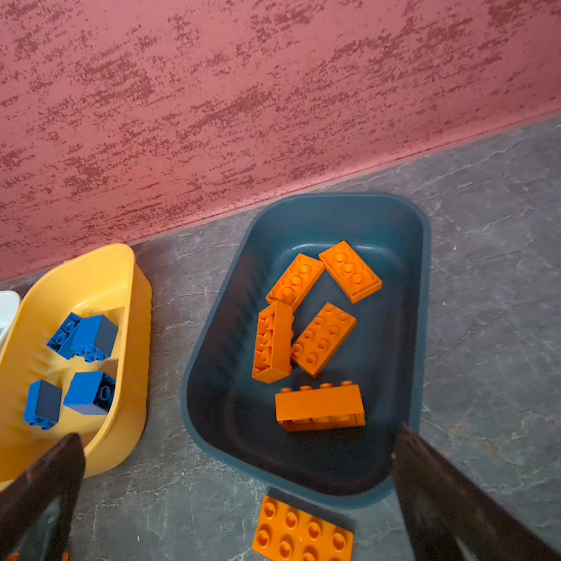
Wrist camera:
Input: Suppose the flat orange brick located at 303,532 stays put and the gripper edges left from the camera's view. Does the gap between them shrink? Return JSON.
Output: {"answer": "no"}
Input: Gripper yanks the flat orange brick located at 303,532 sideways, camera view: which way does it go, left or right? Return JSON.
Output: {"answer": "left"}
